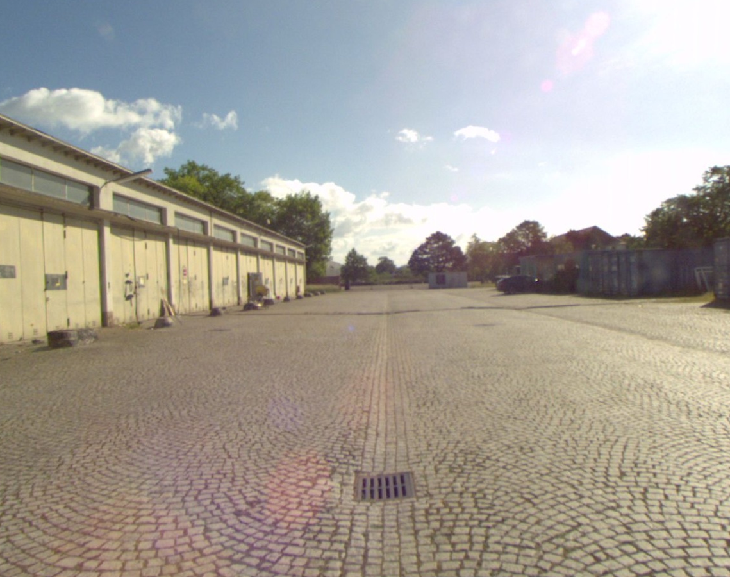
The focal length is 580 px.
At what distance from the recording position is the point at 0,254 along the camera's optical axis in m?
15.0

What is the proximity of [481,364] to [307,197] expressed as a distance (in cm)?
6398

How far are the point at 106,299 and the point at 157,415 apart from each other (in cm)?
1432

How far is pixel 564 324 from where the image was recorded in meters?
18.2

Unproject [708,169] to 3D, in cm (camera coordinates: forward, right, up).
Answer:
(6301, 3798, 1308)

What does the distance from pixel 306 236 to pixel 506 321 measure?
5364cm

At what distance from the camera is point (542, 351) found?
39.7ft

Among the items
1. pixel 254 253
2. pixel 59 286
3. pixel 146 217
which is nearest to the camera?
pixel 59 286

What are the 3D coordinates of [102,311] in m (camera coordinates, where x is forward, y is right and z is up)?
(20.04, -8.85, -0.78)

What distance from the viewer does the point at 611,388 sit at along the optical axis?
8.11m

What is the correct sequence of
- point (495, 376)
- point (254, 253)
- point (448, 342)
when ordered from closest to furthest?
1. point (495, 376)
2. point (448, 342)
3. point (254, 253)

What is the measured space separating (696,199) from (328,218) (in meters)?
41.9

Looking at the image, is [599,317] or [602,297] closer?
[599,317]

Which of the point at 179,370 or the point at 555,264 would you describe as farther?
the point at 555,264

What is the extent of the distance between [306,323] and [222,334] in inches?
182

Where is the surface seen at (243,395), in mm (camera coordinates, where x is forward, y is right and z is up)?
(8494, -1747, -1555)

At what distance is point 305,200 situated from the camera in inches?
2742

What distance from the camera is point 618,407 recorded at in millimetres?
6973

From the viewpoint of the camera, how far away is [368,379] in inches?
392

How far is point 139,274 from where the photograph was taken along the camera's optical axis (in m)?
23.0

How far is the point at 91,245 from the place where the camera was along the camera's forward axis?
19417 millimetres

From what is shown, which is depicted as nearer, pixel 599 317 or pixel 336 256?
pixel 599 317

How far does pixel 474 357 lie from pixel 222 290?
24.8 m
